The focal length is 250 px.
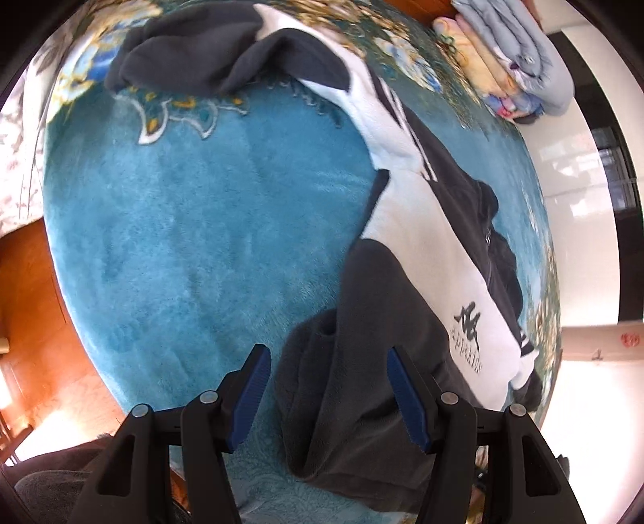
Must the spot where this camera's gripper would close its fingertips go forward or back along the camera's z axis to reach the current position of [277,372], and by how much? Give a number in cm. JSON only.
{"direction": "forward", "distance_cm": 2.2}

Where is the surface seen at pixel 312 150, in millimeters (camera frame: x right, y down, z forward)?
(-11, -110, 183)

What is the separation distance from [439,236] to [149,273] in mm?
245

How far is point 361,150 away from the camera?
212mm

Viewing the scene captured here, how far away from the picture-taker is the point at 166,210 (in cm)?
12.4

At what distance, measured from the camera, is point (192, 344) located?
0.423 ft

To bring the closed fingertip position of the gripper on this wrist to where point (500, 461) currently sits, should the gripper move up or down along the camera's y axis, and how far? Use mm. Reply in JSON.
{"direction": "down", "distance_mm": 20}

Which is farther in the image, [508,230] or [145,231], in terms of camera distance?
[508,230]

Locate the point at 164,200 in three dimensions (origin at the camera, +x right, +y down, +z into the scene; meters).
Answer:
(-0.099, -0.051, 0.123)

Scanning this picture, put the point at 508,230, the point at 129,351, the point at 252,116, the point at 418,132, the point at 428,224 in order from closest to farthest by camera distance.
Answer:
1. the point at 129,351
2. the point at 252,116
3. the point at 428,224
4. the point at 418,132
5. the point at 508,230

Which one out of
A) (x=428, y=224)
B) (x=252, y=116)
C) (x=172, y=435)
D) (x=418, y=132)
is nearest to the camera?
(x=172, y=435)

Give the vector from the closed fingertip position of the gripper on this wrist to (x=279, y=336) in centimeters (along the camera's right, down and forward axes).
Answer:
(-3.0, 0.0, 2.8)

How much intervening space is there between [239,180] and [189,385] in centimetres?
13.6

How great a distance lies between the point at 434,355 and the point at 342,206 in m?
0.139

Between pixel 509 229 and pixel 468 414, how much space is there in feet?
1.874

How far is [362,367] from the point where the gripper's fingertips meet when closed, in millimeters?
30

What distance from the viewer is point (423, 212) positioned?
0.213 m

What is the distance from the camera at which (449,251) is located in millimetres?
238

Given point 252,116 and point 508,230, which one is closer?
point 252,116

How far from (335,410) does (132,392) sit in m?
0.129

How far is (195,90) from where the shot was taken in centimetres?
11.9

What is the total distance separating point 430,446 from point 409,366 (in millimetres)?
39

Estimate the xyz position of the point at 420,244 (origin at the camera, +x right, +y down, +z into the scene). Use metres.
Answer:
(0.085, -0.035, 0.207)

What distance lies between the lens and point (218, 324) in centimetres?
13.8

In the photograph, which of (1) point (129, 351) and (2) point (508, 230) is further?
(2) point (508, 230)

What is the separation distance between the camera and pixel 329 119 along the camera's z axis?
19.6cm

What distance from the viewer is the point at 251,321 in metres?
0.149
